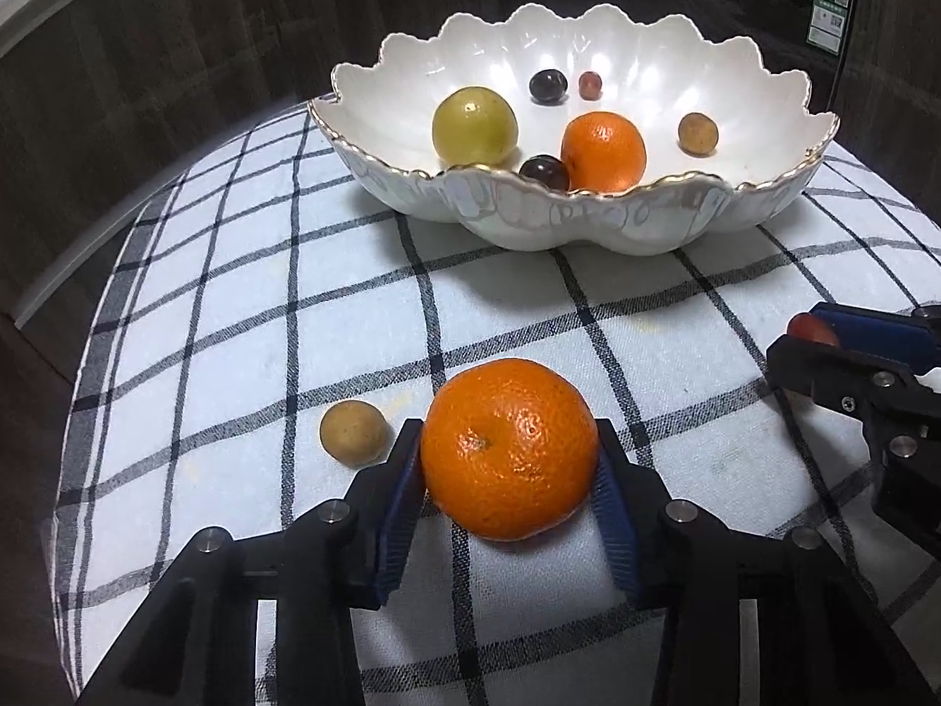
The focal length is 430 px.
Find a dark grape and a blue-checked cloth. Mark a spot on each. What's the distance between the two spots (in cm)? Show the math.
Dark grape: pixel (544, 169), depth ≈ 19.1 cm
Blue-checked cloth: pixel (266, 293), depth ≈ 19.3 cm
Gap across the image ≈ 14.9 cm
Depth gap = 19.3 - 19.1 = 0.2 cm
Distance = √(gap across the image² + depth gap²) = √(14.9² + 0.2²) = 14.9 cm
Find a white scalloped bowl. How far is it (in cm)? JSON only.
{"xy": [662, 73], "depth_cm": 27.9}
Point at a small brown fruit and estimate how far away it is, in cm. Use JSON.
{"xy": [353, 430], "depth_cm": 12.9}
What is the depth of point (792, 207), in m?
0.21
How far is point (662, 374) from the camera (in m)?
0.15
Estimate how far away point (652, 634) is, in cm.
9.5
